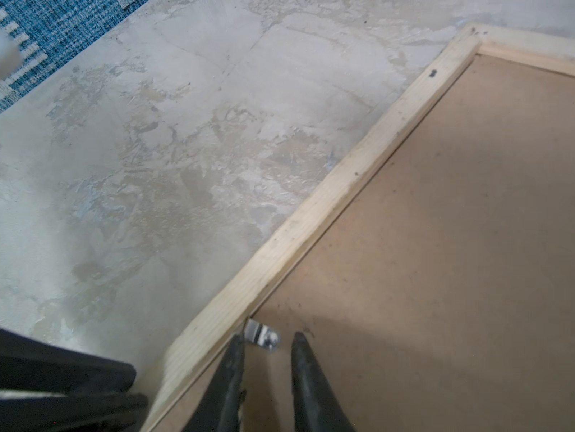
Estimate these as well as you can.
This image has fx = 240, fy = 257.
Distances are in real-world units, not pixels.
Prompt: What's the straight distance from point x=17, y=155 over to point x=15, y=22?
Response: 23.1 cm

Prompt: Find the distance between point x=17, y=155 and the camera.
Response: 22.7 cm

Prompt: What's the distance to point x=206, y=334 from the camera position?
Response: 10.1 cm

Prompt: How much deeper does point x=536, y=15 sit in the image than point x=545, y=103?
Response: 3.3 cm

Prompt: Say the depth of point x=138, y=214.
Response: 16.2 cm

Prompt: How far would I have to move to get from point x=536, y=15 to point x=545, y=103 in a straight line?
Response: 8.1 cm

Prompt: Between point x=346, y=277 and point x=15, y=22, which is at greater depth?
Response: point x=15, y=22

Prompt: what is distance between point x=346, y=277 and point x=206, y=334
Response: 6.6 cm

